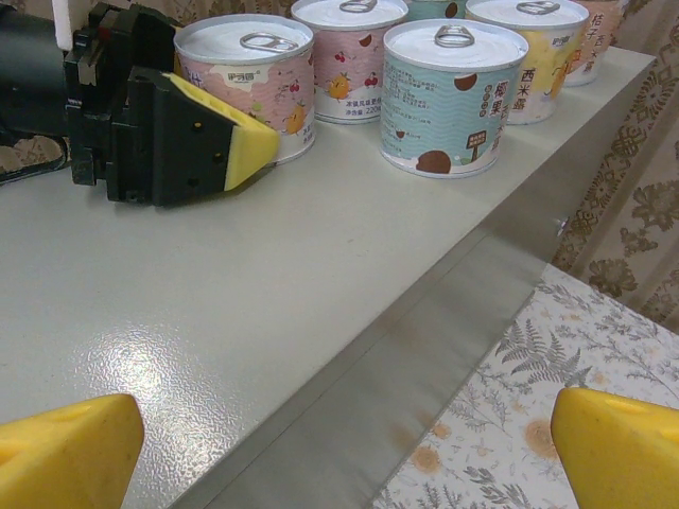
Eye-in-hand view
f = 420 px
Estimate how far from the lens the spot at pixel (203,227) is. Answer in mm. 205 millimeters, roughly.
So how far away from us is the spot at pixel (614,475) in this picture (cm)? 7.5 centimeters.
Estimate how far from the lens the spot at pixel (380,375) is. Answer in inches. It's 8.3 inches away.
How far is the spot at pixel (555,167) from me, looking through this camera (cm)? Roughly 28.1 centimeters.
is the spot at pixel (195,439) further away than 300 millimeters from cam no
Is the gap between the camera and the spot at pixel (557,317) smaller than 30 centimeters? no
